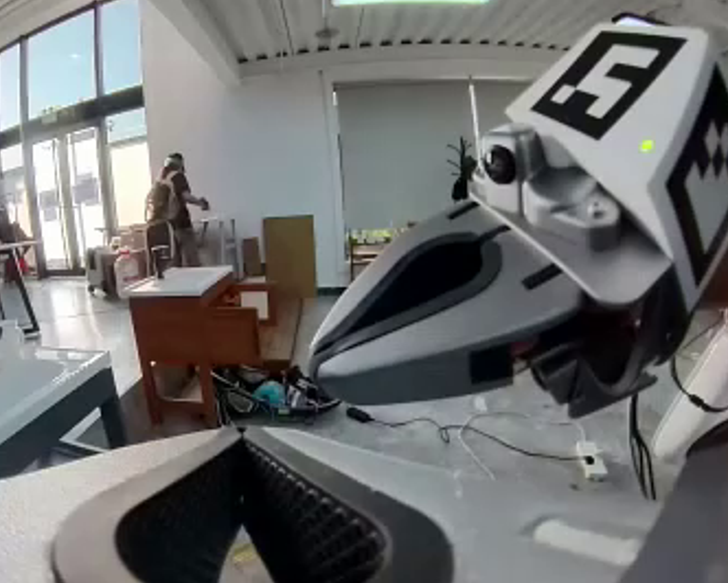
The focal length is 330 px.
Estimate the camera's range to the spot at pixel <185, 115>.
3.30 metres
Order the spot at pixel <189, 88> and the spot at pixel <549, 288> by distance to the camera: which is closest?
The spot at pixel <549, 288>
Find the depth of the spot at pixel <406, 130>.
3.84 metres
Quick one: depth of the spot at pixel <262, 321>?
1.99 metres
